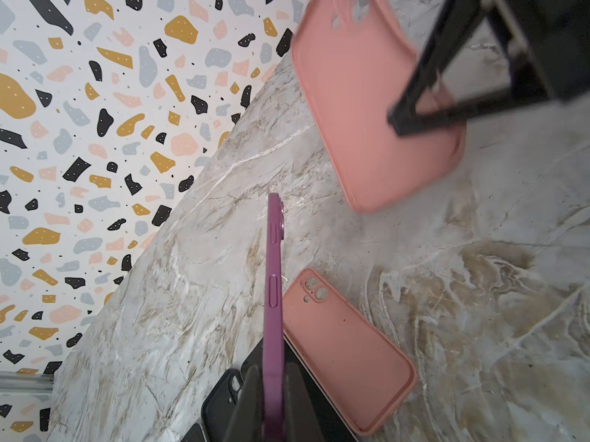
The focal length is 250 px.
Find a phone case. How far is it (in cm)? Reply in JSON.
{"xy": [363, 372], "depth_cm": 23.2}
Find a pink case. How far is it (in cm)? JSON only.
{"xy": [354, 63], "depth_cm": 17.3}
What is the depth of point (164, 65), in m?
0.52
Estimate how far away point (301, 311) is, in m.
0.29
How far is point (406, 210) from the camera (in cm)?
26.8
